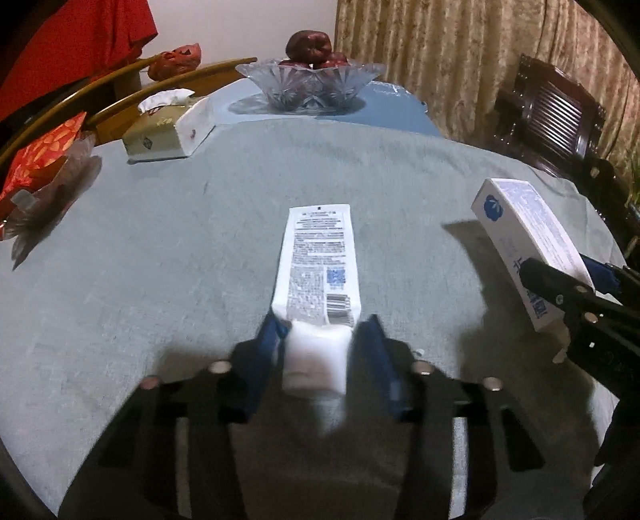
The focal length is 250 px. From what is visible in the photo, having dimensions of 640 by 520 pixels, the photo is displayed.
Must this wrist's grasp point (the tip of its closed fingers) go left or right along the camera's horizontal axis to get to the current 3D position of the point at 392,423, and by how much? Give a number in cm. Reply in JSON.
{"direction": "right", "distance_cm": 3.3}

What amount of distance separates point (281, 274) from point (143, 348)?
0.324ft

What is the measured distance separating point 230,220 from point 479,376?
0.200 metres

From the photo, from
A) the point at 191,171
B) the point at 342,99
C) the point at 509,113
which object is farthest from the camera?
the point at 509,113

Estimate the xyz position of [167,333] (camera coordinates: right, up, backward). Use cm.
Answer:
(-9.1, -4.1, -11.9)

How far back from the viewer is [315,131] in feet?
0.878

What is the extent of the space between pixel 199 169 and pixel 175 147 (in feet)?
0.205

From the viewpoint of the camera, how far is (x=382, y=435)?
9.1cm

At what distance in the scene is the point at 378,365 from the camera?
0.279 feet

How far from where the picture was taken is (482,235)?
6.92 inches

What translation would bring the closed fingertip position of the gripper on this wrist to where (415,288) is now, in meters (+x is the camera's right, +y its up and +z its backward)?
(0.057, 0.019, -0.013)

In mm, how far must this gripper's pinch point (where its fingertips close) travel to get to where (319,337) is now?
29

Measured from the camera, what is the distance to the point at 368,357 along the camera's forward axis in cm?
9.6

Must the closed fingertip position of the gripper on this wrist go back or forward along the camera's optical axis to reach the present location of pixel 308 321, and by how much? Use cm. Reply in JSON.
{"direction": "back", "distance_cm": 2.1}

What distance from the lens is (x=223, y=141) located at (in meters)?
0.271

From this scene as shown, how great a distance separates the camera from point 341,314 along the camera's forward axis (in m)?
0.120

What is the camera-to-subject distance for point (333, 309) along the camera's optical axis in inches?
4.84

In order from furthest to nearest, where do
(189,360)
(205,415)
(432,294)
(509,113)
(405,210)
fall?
(509,113) → (405,210) → (432,294) → (189,360) → (205,415)

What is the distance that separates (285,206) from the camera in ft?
0.623

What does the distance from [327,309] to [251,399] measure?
0.063 meters

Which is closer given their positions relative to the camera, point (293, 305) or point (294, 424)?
point (294, 424)

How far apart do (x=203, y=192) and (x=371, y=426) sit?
22.3 cm

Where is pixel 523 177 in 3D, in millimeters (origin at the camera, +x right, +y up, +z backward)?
(269, 115, -234)

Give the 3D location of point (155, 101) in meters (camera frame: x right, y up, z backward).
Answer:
(-0.230, 0.222, -0.223)

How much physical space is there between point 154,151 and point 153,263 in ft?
0.656

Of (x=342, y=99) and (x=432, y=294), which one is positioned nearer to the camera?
(x=432, y=294)

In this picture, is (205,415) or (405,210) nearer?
(205,415)
